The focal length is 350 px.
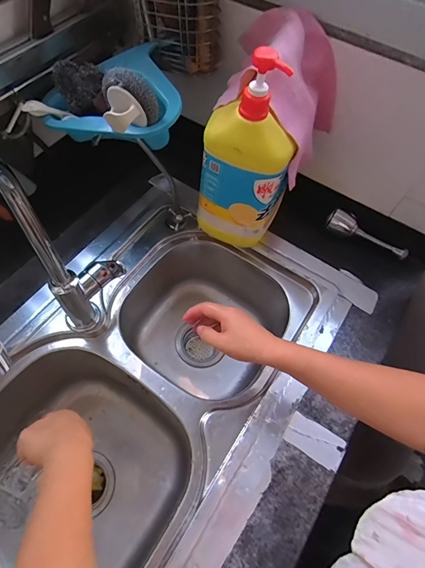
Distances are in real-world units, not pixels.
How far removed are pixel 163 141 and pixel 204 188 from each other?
9.5 centimetres

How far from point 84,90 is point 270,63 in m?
0.293

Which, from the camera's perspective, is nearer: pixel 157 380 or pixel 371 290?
pixel 157 380

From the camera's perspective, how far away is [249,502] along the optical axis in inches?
18.27

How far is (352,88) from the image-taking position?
542 mm

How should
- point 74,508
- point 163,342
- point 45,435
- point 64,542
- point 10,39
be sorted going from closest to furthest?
point 64,542 < point 74,508 < point 45,435 < point 10,39 < point 163,342

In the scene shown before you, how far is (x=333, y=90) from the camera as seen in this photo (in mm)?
551

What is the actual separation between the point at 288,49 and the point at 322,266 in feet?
1.168

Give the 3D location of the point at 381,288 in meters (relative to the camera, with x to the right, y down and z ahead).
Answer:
(0.309, 0.008, 0.655)

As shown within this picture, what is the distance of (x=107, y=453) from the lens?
2.120ft

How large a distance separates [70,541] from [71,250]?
476 mm

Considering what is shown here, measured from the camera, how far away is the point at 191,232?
0.680 m

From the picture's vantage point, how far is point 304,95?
503 millimetres

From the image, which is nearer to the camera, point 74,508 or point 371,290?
point 74,508

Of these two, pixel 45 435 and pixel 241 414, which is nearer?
pixel 45 435

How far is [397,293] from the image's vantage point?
65.1cm

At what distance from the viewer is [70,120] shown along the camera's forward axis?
53.5cm

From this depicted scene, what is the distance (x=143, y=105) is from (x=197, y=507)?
53.4 centimetres

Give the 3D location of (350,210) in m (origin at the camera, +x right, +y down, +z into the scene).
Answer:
(0.262, -0.141, 0.681)

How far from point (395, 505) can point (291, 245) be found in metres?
0.467

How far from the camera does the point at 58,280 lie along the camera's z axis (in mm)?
459

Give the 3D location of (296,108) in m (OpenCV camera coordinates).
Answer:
(0.116, -0.242, 0.489)

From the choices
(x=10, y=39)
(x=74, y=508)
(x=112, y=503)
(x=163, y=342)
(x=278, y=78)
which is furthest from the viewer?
(x=163, y=342)
